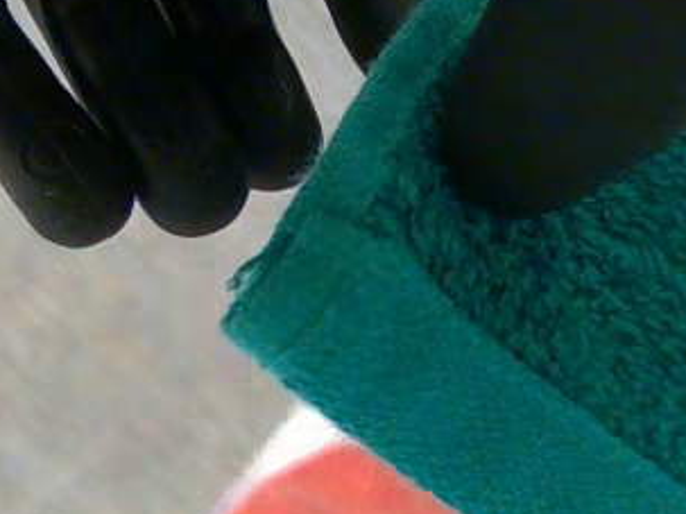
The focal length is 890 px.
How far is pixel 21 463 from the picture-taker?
741 mm

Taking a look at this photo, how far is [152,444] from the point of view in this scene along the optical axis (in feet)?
2.578

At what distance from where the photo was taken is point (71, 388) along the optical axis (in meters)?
0.743

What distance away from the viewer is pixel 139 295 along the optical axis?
746 millimetres

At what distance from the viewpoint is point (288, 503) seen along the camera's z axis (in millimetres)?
527

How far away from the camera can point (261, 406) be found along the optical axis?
817 mm

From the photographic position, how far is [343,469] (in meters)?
0.580

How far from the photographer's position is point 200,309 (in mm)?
766

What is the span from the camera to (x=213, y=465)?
820 millimetres
